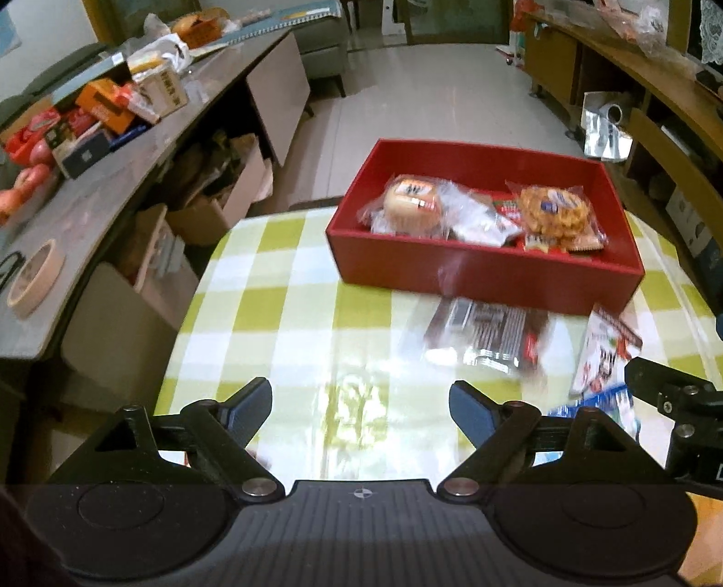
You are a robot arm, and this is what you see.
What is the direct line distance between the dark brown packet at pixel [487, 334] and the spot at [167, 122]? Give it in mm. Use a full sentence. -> The distance separating the dark brown packet at pixel [487, 334] and the spot at [167, 122] is roughly 571 millimetres.
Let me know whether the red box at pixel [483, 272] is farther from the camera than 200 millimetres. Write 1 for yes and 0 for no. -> 1
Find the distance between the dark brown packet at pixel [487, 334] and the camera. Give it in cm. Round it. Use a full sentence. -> Looking through the camera, the dark brown packet at pixel [487, 334] is about 27 centimetres away.
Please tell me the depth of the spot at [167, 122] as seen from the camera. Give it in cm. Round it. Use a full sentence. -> The depth of the spot at [167, 122] is 46 centimetres.
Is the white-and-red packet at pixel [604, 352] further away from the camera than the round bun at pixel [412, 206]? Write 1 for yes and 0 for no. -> 0
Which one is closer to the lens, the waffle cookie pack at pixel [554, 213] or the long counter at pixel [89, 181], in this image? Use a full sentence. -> In the comparison between the waffle cookie pack at pixel [554, 213] and the long counter at pixel [89, 181], the closer to the camera is the waffle cookie pack.
